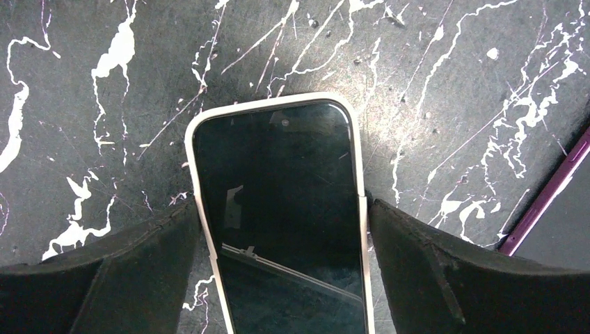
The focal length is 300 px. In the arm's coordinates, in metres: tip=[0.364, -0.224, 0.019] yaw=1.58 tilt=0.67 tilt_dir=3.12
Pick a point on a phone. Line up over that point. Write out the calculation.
Phone: pixel (273, 147)
Spot straight below the gripper: (284, 205)
Offset right in the picture ≈ -0.005 m
Offset up in the picture ≈ 0.030 m
Picture right, in the arm's axes = (cos(yaw), sin(yaw)) = (cos(1.58), sin(1.58)) = (-0.009, 1.000)
Picture up, in the arm's axes = (-sin(yaw), cos(yaw)) = (-1.000, -0.009)
Move = offset right × picture right + offset up × picture up = -0.005 × (-0.009, 1.000) + 0.030 × (-1.000, -0.009) = (-0.030, -0.005) m
New position = tip + move = (0.364, -0.224) + (-0.030, -0.005) = (0.334, -0.229) m
Length of the move = √((-0.030)² + (-0.005)²) = 0.030 m
Already lined up (within 0.02 m)? 0.030 ≥ 0.02, so no
